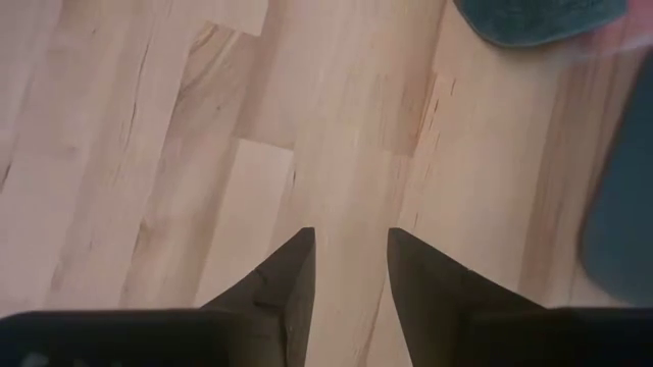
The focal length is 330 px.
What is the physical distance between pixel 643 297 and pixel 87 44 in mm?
483

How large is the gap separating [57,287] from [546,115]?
39.9 centimetres

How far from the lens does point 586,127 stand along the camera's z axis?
0.931 ft

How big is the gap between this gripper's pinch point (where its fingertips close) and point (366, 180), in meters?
0.151

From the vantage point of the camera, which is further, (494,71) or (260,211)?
(494,71)

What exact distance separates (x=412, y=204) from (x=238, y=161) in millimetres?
138

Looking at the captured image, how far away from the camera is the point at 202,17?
24.7cm

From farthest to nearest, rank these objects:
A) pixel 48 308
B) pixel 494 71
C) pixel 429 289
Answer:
pixel 494 71
pixel 48 308
pixel 429 289

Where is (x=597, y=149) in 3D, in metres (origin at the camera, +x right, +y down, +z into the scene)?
(0.237, -0.031, 0.284)

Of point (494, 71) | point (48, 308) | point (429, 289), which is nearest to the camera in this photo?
point (429, 289)

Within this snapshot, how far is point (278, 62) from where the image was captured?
0.253 metres

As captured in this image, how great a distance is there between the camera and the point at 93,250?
0.752 feet

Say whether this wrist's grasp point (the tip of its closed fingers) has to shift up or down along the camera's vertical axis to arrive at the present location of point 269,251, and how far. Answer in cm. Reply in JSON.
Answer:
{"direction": "down", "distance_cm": 3.0}

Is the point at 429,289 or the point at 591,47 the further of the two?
the point at 591,47

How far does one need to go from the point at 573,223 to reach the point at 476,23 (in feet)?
0.612

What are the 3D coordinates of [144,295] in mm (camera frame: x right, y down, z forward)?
(-127, 78, 232)

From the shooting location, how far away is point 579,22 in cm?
24.8

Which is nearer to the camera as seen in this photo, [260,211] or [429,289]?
[429,289]

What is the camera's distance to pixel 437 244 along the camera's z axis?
0.262 metres

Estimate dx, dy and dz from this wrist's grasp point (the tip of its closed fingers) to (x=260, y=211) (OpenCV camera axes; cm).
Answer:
(-5.7, 0.1, 13.6)

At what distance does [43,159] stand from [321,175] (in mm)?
196

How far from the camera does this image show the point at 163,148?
239 millimetres

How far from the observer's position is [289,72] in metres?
0.253

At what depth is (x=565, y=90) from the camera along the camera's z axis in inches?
11.15

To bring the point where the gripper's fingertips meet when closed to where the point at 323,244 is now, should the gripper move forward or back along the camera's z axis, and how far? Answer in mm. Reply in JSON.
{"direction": "forward", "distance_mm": 141}

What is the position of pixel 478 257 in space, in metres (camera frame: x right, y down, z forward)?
(0.124, 0.058, 0.266)

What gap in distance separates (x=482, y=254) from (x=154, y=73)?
0.288 metres
